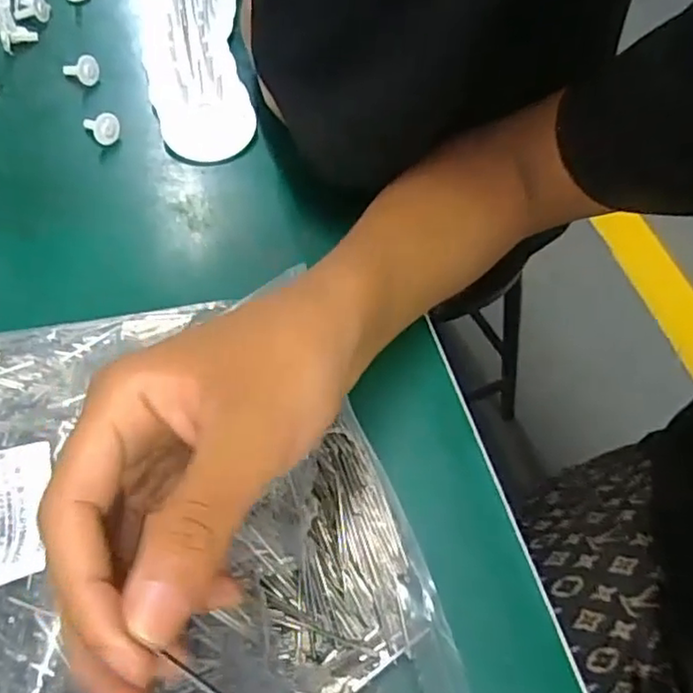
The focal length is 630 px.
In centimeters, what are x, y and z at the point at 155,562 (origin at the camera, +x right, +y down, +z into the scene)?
(-4.9, 5.4, 15.7)

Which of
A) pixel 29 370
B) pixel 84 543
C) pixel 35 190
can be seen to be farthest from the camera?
pixel 35 190

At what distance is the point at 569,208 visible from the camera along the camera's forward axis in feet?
1.223

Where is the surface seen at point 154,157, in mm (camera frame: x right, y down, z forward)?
(-130, -127, 397)

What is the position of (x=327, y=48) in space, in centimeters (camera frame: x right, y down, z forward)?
(-1.1, -15.2, 31.1)

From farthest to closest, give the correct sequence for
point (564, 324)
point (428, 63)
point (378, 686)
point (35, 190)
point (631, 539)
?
point (564, 324), point (631, 539), point (35, 190), point (428, 63), point (378, 686)

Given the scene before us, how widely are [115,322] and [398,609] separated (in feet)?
0.625

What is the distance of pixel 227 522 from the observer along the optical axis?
167 millimetres

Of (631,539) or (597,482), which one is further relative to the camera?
(597,482)

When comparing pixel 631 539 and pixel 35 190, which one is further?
pixel 631 539

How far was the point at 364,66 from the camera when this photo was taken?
0.323 meters

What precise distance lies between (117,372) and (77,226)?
0.211 m

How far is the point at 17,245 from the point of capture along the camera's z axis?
1.130 feet

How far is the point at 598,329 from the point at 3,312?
2.745 ft

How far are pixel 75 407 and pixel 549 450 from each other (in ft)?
2.744

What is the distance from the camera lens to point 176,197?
14.94 inches

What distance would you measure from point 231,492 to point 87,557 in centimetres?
4.0

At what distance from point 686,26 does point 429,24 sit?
0.117 meters

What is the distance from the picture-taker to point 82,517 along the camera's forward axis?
159 mm

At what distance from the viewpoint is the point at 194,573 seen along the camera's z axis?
0.158 m

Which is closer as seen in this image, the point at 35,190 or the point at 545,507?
the point at 35,190

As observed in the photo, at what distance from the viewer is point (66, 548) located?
0.154m

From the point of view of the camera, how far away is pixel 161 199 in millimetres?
378
